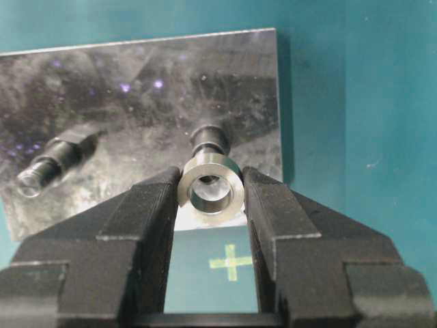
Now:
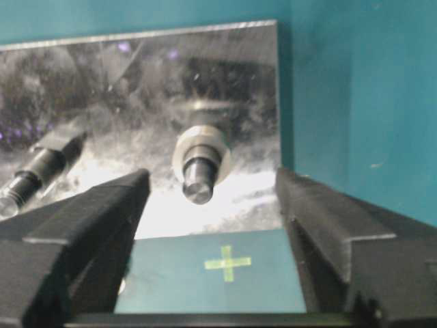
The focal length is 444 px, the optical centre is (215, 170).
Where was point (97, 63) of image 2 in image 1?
[114, 65]
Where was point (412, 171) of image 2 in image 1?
[406, 171]
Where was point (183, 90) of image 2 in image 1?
[191, 90]
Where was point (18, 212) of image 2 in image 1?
[41, 192]
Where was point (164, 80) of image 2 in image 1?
[174, 81]
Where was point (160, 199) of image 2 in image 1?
hidden
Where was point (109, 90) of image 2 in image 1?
[124, 90]
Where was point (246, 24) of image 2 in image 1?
[248, 31]
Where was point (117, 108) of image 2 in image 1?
[131, 108]
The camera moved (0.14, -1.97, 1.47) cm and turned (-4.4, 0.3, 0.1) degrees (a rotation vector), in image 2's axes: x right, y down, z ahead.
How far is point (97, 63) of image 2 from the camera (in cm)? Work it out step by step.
Match in image 1: (114, 65)
Lens distortion: small
Without the rotation = (114, 65) rotated by (4.4, -0.3, -0.1) degrees = (109, 28)
Disparity in y = 28 - 63 = -35 px
Pixels from centre = 28 - 170 = -142 px
Depth = (focal length * move down - pixels from centre * move ahead) / disparity = (444 * (-1.97) - (-142) * 1.47) / (-35) = (-874.68 - (-208.74)) / (-35) = -665.94 / (-35) = 19.0 cm
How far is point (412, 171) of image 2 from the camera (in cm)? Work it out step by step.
Match in image 1: (406, 171)
Lens distortion: small
Without the rotation = (406, 171) rotated by (4.4, -0.3, -0.1) degrees = (404, 137)
Disparity in y = 137 - 171 = -34 px
Pixels from centre = 137 - 170 = -33 px
Depth = (focal length * move down - pixels from centre * move ahead) / disparity = (444 * (-1.97) - (-33) * 1.47) / (-34) = (-874.68 - (-48.51)) / (-34) = -826.17 / (-34) = 24.3 cm
